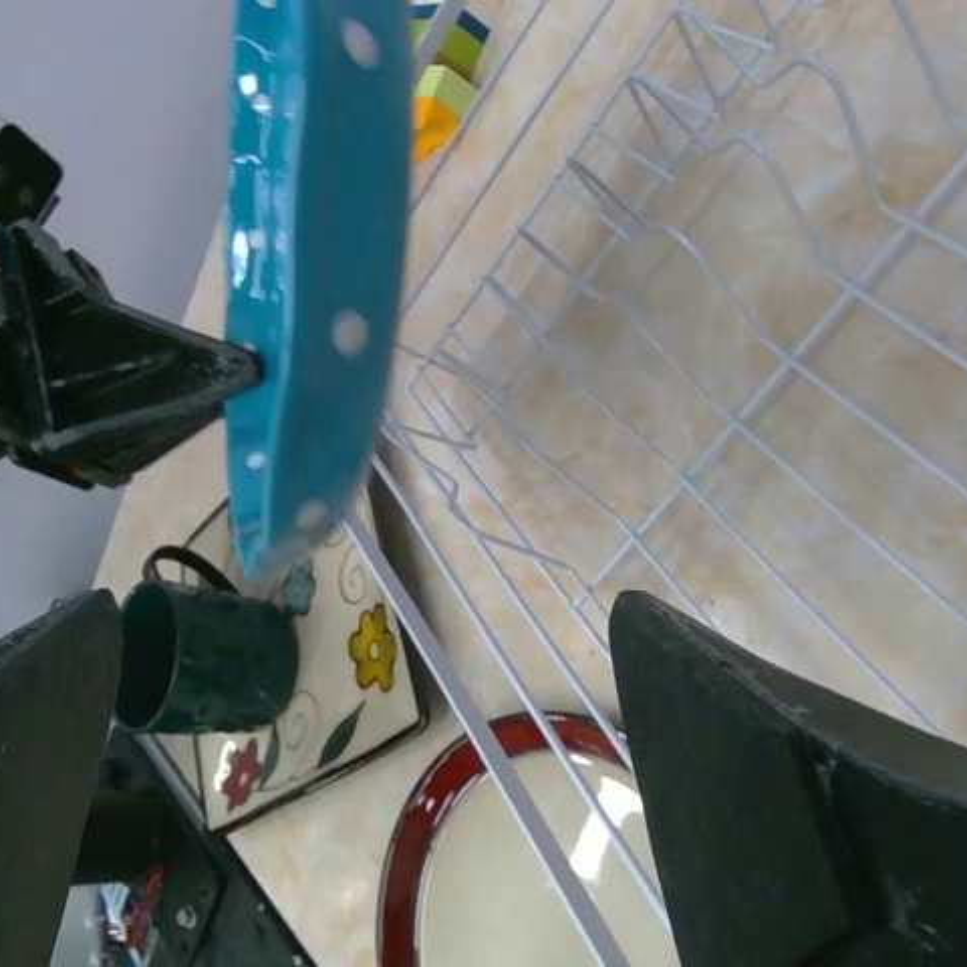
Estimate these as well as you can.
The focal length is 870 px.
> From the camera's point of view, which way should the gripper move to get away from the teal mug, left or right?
right
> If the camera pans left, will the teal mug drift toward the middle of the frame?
yes
